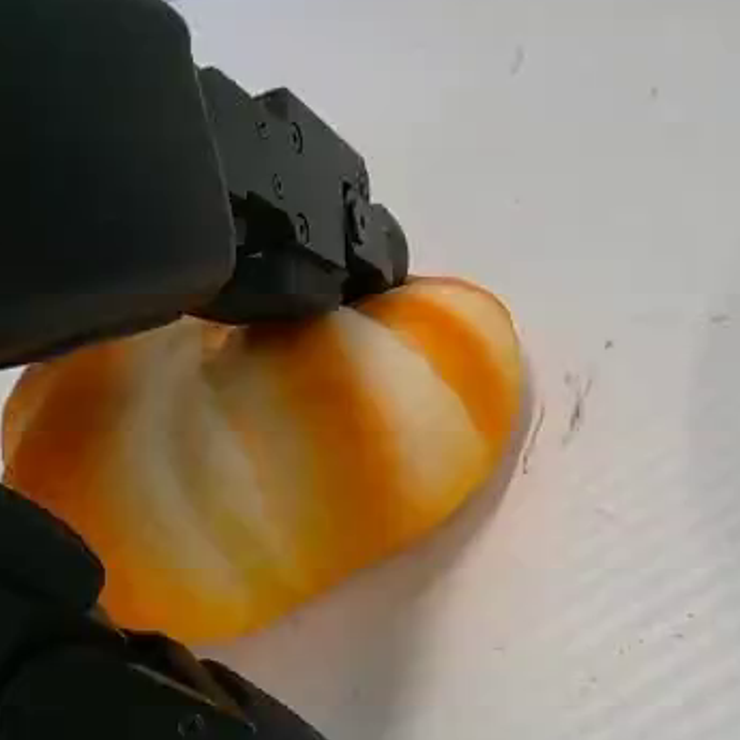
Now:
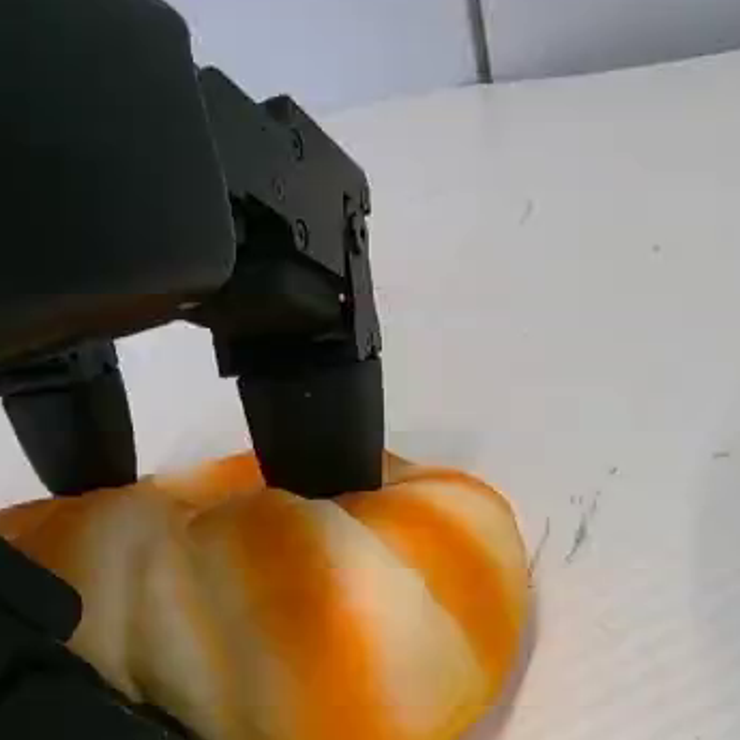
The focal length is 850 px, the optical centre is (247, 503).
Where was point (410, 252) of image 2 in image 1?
[394, 118]
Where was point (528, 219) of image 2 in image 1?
[517, 72]
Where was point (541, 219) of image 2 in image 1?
[530, 70]
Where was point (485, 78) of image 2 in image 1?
out of view
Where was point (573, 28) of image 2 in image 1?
out of view
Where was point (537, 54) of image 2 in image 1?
out of view
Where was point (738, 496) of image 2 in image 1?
[737, 362]
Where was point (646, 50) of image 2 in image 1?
out of view
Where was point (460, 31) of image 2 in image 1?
out of view
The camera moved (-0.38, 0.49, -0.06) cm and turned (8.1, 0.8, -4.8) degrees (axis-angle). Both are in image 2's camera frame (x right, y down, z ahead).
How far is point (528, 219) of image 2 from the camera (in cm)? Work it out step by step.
Match in image 1: (517, 72)
Lens distortion: too large to triangulate
Depth ~ 29.1 cm
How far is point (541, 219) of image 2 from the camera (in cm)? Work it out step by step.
Match in image 1: (530, 70)
Lens distortion: too large to triangulate
Depth ~ 28.8 cm
